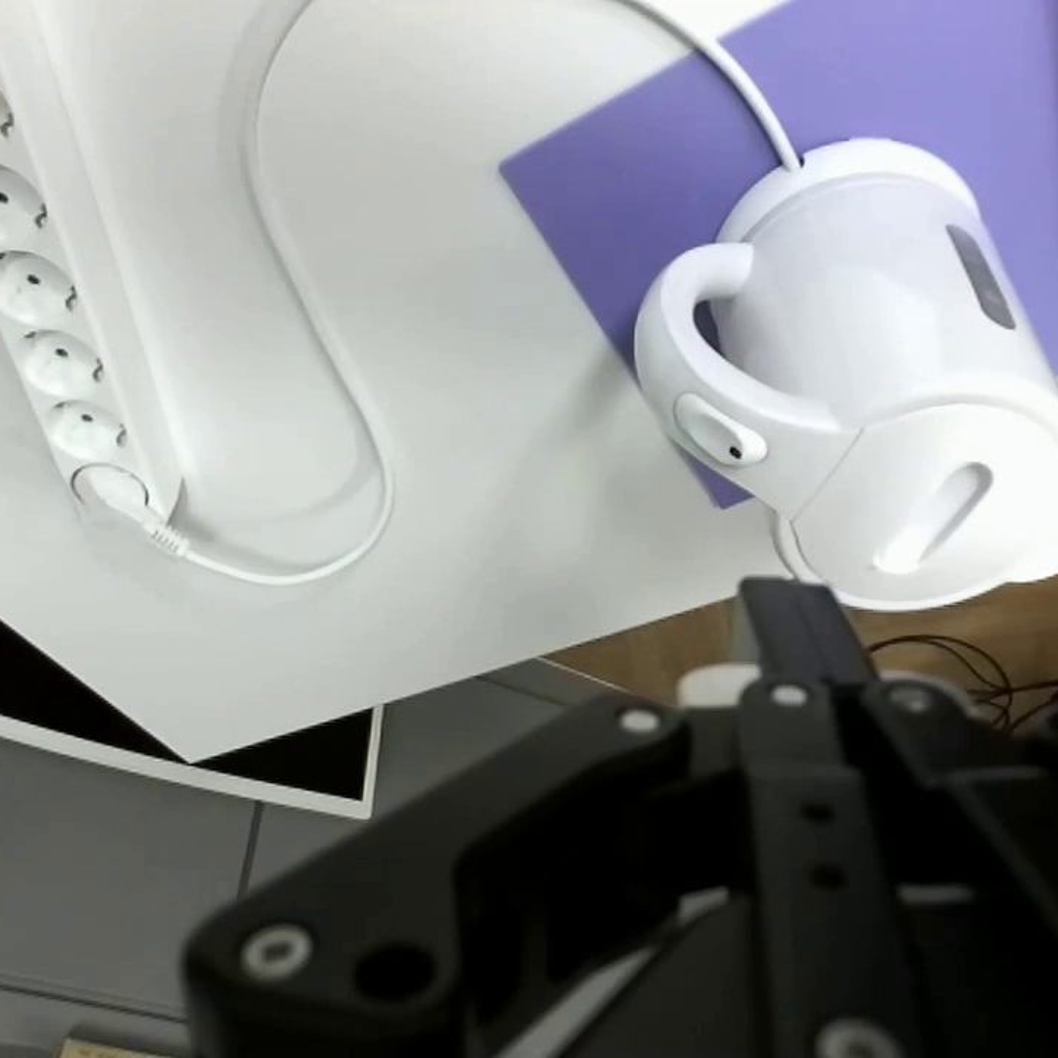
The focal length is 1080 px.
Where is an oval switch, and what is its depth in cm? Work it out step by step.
Position in the image: (720, 429)
Edges: (674, 407), (759, 461)
Span in the image = √((759 - 674)² + (461 - 407)²) = 101 px
Real span ≈ 3.7 cm
Depth = focal length · real span / span in the image = 1080 · 3.7 / 101 = 39.6 cm
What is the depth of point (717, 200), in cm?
51.2
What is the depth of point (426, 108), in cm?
47.8
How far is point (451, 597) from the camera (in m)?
0.71
